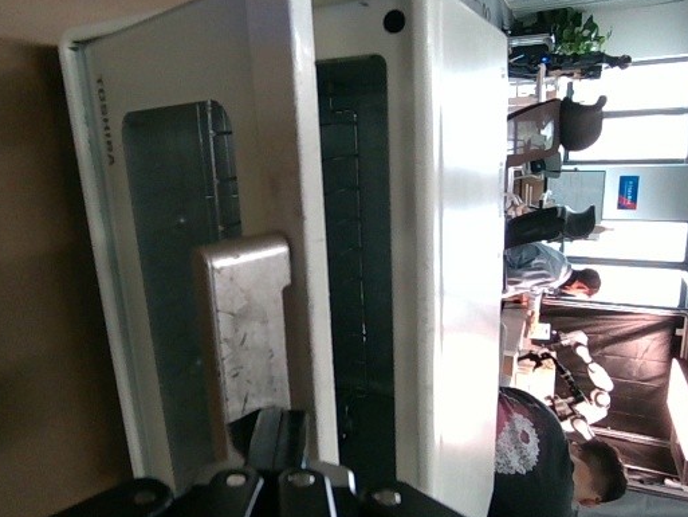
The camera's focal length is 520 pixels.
Question: Point to the silver bar handle. (Use "not visible" if it's out of view.)
Answer: (246,333)

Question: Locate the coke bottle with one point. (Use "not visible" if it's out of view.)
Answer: not visible

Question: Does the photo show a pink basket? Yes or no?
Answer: no

Question: Camera distance of the spot at (150,489)? A rough figure will do.
Answer: That's 104 mm.

